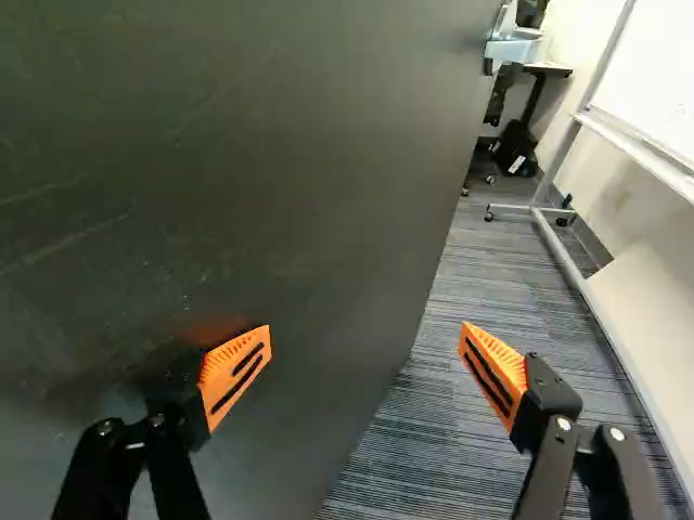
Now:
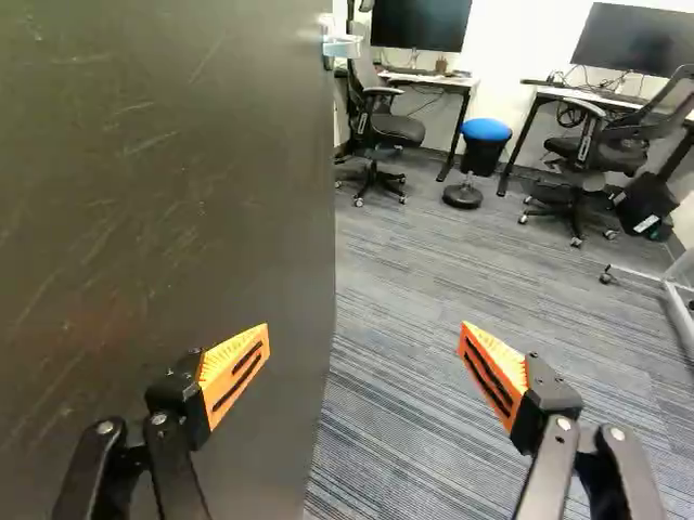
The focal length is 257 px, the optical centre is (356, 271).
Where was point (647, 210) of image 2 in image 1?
[516, 152]
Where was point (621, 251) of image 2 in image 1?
[500, 191]
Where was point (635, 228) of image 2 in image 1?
[510, 169]
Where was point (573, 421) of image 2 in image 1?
on the gripper
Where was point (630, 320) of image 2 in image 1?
[510, 245]
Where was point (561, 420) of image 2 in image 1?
on the gripper
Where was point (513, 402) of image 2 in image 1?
on the gripper
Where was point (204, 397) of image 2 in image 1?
on the gripper
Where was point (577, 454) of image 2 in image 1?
on the gripper
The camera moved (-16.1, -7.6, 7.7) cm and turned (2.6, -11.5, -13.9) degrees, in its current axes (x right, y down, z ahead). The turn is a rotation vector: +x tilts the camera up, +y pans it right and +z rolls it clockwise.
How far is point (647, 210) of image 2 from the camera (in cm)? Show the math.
Same point in image 1: (516, 152)
Lens distortion: too large to triangulate
Depth by eye ≈ 183.0 cm
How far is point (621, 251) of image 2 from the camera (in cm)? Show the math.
Same point in image 1: (500, 191)
Lens distortion: too large to triangulate
Depth by eye ≈ 173.1 cm
